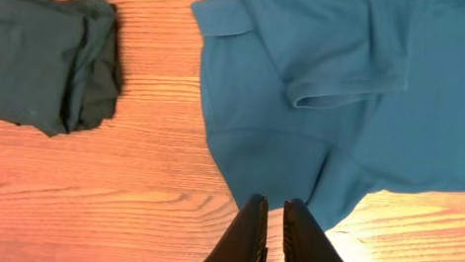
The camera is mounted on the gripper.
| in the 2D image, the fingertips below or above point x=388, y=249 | Above. |
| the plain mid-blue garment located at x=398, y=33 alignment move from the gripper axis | 15.9cm to the right / 3.8cm down. |
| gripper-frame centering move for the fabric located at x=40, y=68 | 28.6cm to the left / 6.6cm down. |
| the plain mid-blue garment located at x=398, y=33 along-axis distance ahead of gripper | 34.7cm. |
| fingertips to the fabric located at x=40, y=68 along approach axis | 28.8cm. |
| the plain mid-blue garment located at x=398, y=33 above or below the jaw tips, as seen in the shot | Above. |
